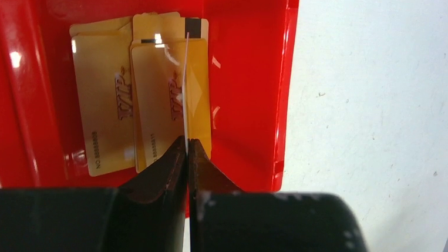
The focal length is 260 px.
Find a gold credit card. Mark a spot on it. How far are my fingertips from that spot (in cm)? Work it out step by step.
Where the fingertips would meet: at (188, 143), depth ≈ 14.9 cm
Gold credit card: at (101, 57), depth ≈ 14.4 cm
Ahead = object depth - fingertip depth = 14.4 - 14.9 = -0.5 cm
Right of the fingertips ≈ -5.0 cm
Down from the fingertips ≈ -4.9 cm
Total distance = sqrt(ahead^2 + right^2 + down^2) = sqrt((-0.5)^2 + (-5.0)^2 + (-4.9)^2) = 7.0 cm
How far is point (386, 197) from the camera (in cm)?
39.7
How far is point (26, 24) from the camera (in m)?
0.075
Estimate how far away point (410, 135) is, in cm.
37.9
